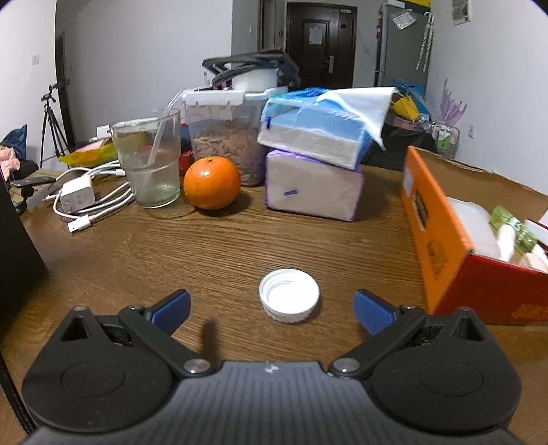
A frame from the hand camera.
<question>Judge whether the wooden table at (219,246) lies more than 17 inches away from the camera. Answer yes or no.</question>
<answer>no</answer>
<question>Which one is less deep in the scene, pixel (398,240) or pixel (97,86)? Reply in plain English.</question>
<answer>Should be pixel (398,240).</answer>
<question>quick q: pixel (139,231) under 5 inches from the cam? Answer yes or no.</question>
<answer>no</answer>
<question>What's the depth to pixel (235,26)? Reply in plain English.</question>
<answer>It's roughly 74.2 inches from the lens.</answer>
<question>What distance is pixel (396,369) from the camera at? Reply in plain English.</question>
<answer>It's 2.1 inches away.</answer>
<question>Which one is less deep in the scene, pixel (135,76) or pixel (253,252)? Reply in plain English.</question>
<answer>I'd say pixel (253,252).</answer>
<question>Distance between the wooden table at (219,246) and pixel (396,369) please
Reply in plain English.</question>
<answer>Close to 7.7 inches.</answer>
